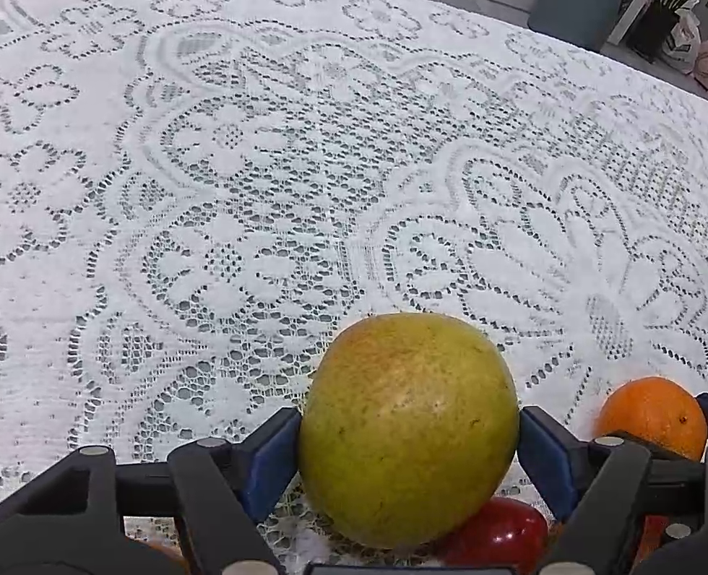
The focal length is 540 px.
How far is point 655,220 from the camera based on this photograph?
1.032 ft

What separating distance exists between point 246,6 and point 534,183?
224mm

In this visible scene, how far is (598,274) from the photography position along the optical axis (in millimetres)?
267

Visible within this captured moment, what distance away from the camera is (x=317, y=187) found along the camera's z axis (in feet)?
0.806

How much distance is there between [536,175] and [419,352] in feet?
0.678

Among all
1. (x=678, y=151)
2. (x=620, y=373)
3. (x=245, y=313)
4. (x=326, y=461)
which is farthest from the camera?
(x=678, y=151)

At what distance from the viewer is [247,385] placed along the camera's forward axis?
0.599ft

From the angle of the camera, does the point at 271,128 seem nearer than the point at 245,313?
No

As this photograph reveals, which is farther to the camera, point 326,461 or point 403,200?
point 403,200

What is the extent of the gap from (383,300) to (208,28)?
21.2 cm

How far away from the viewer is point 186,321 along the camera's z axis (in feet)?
0.622

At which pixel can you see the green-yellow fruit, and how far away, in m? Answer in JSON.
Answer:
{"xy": [407, 428], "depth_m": 0.118}

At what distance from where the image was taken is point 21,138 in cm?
21.5

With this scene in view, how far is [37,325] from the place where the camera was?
17.1 cm

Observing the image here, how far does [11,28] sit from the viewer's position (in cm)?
26.0

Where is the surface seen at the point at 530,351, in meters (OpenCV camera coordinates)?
(0.076, 0.028, 0.223)

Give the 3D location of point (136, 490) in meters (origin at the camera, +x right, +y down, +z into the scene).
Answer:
(-0.042, 0.038, 0.092)

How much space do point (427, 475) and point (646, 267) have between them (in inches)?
9.19
